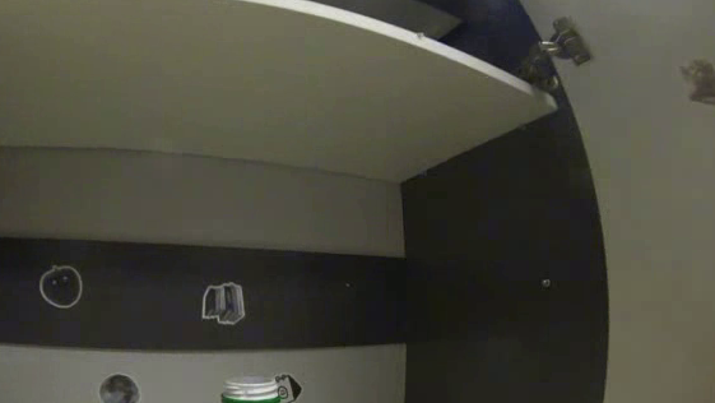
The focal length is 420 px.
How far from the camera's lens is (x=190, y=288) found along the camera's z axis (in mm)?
362

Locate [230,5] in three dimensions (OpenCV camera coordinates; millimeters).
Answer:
(-68, -138, 213)

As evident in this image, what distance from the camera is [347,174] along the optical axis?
49.9 centimetres

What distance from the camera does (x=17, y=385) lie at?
0.244m

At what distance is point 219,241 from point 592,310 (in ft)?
1.151

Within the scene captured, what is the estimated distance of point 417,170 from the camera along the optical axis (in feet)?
1.622

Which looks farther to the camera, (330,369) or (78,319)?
(330,369)

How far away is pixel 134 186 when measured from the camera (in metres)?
0.369

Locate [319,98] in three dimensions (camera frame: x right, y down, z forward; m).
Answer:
(-0.029, -0.099, 0.333)

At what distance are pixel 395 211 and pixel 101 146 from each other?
35.6 cm

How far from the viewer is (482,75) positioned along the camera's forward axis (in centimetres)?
30.1

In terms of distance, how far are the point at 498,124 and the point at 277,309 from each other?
1.009 ft

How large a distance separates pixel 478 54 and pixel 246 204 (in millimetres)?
322

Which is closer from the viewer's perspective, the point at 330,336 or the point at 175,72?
the point at 175,72

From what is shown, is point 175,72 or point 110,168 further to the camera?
point 110,168

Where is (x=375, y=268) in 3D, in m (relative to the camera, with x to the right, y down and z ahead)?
(0.022, 0.088, 0.470)

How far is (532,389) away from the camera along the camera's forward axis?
0.976ft

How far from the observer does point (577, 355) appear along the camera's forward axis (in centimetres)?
26.8

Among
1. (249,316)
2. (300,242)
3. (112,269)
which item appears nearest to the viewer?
(112,269)

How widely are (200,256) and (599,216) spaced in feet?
1.186

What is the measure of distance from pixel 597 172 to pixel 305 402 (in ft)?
1.247

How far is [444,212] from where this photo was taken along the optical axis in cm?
45.6

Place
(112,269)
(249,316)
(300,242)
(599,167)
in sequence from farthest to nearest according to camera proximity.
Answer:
(300,242), (249,316), (112,269), (599,167)
